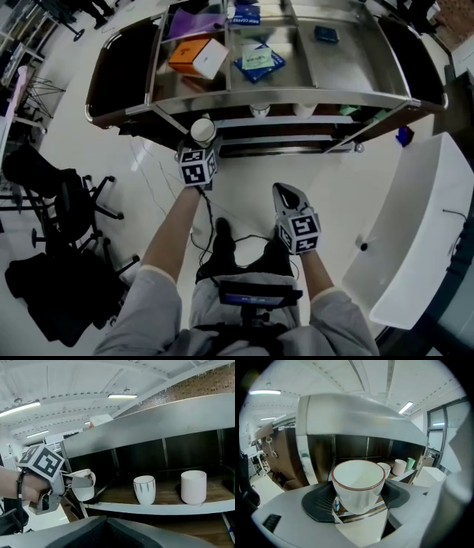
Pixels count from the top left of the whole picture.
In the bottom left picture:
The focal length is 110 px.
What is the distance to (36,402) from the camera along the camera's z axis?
6.695ft

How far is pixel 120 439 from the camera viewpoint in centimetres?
29.5

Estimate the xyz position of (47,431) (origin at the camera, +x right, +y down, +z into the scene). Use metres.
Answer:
(-3.280, -1.137, 4.436)

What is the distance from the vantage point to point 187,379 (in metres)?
2.683

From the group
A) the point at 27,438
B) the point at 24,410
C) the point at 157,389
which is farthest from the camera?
the point at 27,438

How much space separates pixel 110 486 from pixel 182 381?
3.978 metres

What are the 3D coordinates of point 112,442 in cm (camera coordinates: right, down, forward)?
(-1.5, -3.3, 30.7)

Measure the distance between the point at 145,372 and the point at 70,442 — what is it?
3.276 metres

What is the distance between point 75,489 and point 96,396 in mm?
3954

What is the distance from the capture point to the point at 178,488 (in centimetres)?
40.4

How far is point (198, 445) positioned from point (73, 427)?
17.890 feet

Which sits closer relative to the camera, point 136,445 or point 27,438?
point 136,445

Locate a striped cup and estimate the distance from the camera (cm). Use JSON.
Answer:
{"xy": [144, 488], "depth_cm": 33.6}

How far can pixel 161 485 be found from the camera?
0.477 m

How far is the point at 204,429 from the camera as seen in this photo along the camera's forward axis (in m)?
0.208

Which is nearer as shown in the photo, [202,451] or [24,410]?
[202,451]

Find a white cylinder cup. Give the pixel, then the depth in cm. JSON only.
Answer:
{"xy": [194, 487], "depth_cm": 27.7}

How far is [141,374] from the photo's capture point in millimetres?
2861

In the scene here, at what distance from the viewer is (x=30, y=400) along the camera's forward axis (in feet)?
7.907
